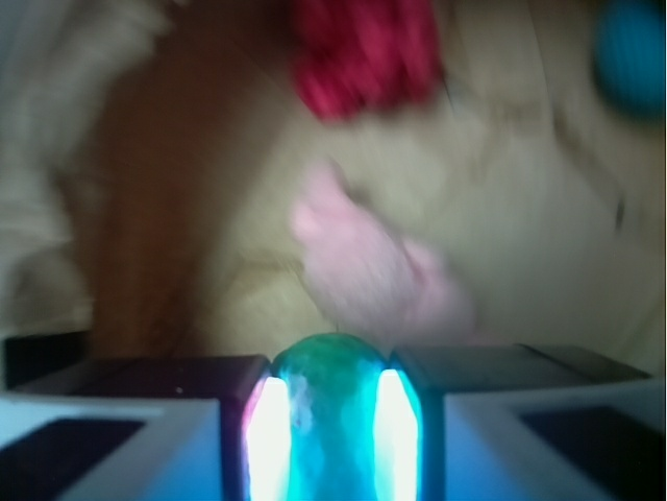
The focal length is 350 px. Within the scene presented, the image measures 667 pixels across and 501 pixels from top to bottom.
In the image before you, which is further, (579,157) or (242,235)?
(242,235)

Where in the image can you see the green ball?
(331, 408)

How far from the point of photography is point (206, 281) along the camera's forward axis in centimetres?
17.1

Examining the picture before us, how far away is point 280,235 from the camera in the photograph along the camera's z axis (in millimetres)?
166

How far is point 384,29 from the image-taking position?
0.114 m

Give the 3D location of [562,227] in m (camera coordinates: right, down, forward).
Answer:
(0.099, -0.011, 0.134)

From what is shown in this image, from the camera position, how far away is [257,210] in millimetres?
168

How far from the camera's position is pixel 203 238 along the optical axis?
0.167 metres

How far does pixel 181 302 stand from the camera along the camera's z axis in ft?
0.552

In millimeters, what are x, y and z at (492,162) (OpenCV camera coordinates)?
(73, -39, 141)

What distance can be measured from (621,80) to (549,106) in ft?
0.091

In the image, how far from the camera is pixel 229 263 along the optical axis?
171mm

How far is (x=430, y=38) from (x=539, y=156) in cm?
6.6

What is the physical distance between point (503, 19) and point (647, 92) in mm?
65

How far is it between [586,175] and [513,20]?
0.072 m

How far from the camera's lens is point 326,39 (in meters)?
0.128

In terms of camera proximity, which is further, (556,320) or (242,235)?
(242,235)
